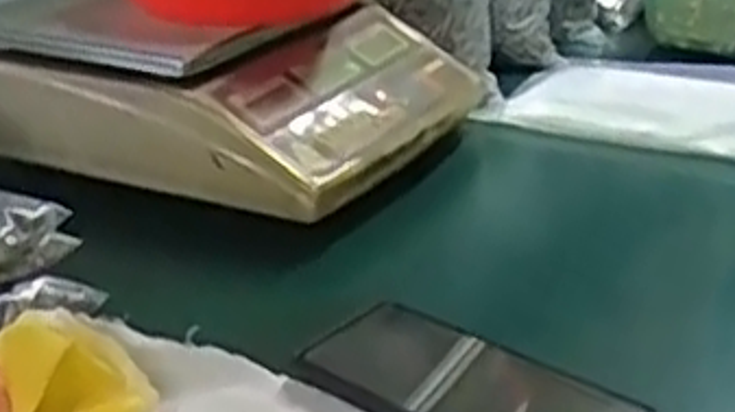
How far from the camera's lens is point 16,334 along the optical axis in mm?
537

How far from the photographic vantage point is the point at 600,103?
96.2 centimetres

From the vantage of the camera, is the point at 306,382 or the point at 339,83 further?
the point at 339,83

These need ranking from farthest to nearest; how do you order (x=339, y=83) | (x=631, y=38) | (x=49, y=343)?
(x=631, y=38)
(x=339, y=83)
(x=49, y=343)

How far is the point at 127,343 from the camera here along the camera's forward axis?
1.904 feet

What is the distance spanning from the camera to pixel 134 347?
0.582 m

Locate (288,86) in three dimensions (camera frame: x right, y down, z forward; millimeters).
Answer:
(-52, -79, 815)

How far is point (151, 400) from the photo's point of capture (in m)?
0.570

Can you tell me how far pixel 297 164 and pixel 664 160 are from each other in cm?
29.5

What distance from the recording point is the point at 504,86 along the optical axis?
1.046 meters

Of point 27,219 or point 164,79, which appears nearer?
point 27,219

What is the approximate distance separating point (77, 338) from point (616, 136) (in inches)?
19.70

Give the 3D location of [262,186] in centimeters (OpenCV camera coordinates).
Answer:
(-6.4, -1.2, 75.1)

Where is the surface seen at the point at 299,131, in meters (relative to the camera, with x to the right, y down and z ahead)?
(-0.043, -0.047, 0.782)

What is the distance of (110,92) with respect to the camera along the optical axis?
787 mm

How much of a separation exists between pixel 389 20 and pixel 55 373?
1.565ft

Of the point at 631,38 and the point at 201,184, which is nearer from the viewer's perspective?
the point at 201,184

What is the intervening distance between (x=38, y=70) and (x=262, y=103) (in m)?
0.154

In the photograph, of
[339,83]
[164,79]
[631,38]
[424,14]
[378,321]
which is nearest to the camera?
[378,321]

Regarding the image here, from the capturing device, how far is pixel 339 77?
85.9cm

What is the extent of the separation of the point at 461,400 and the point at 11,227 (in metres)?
0.221

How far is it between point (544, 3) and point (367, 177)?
0.402m

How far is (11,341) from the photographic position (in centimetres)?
53.4
